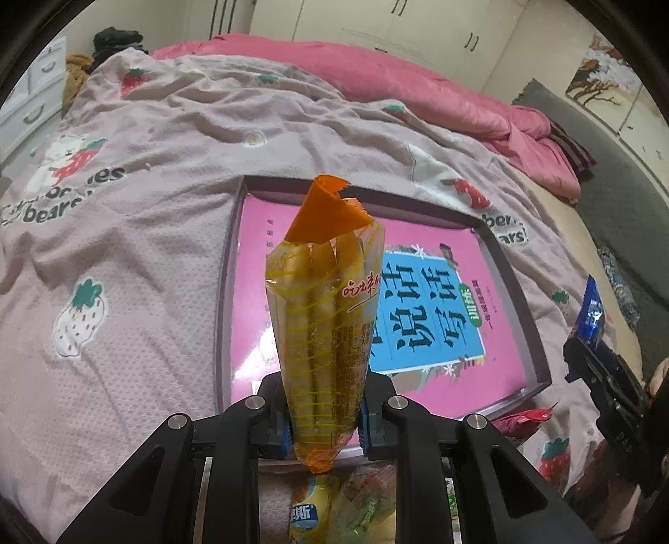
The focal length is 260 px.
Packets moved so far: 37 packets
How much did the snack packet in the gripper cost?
The photo doesn't show a price, so I can't tell.
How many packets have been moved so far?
37 packets
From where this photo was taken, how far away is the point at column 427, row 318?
215 mm
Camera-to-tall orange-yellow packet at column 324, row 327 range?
60 mm
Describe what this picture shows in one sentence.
A black gripper holds a tall orange and yellow snack packet over a bed with a strawberry-patterned cover, where a shallow dark-edged box with a pink inside lies with other snack packets nearby.
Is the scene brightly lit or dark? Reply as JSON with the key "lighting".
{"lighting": "bright"}
